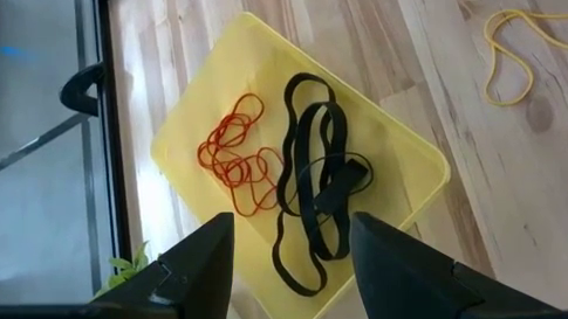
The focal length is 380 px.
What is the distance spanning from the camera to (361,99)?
36.6 centimetres

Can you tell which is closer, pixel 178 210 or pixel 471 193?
pixel 471 193

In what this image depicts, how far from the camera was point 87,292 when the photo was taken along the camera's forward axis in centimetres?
189.9

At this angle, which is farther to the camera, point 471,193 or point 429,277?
point 471,193

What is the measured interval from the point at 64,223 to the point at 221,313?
2.355 meters

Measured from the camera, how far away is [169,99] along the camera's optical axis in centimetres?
50.4

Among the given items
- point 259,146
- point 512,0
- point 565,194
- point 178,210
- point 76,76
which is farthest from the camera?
point 76,76

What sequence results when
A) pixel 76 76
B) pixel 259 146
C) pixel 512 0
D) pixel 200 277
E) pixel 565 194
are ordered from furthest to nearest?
pixel 76 76
pixel 259 146
pixel 512 0
pixel 565 194
pixel 200 277

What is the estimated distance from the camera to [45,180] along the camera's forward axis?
7.317 feet

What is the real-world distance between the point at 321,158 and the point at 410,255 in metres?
0.275

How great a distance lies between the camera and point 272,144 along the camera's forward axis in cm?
40.9

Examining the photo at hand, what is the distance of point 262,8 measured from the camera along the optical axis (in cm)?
44.4

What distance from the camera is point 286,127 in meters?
0.403

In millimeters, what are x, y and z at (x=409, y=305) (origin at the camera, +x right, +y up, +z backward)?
(24, -28, -74)

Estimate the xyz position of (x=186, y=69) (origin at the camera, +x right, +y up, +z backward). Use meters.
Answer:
(-0.128, 0.118, -0.495)

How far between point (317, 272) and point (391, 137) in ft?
0.473

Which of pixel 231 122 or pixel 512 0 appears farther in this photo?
pixel 231 122

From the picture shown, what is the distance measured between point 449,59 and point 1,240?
2950 millimetres

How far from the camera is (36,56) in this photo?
8.197ft

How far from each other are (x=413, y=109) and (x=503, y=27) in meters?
0.092

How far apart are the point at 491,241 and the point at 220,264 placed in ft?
0.919

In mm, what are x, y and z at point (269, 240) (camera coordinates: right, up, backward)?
(-15, -84, -394)

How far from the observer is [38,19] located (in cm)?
256.0
